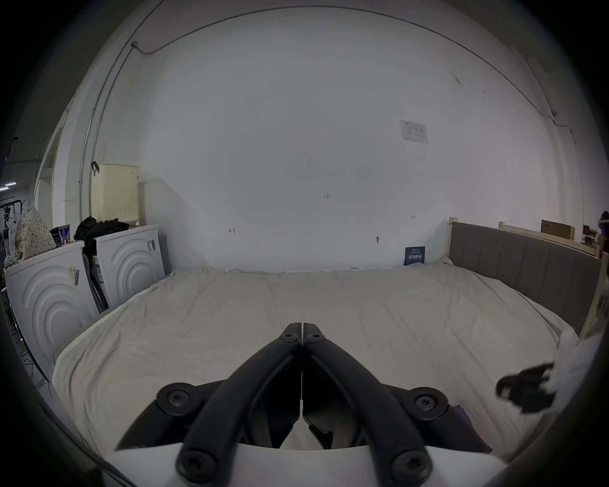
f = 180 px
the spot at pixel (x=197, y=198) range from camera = 92 cm
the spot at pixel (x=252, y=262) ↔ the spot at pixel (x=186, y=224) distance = 48 cm
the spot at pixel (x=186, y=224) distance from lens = 95 cm
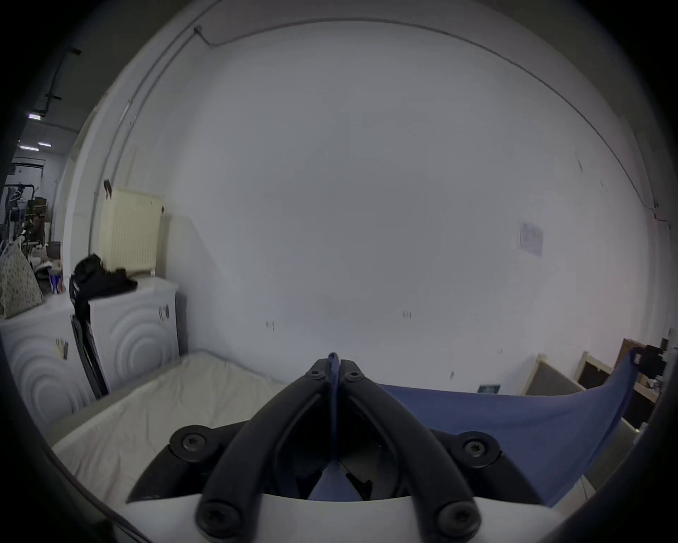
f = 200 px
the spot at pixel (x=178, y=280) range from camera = 78 cm
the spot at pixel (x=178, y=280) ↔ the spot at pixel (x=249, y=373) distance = 59 cm
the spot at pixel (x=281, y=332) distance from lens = 87 cm
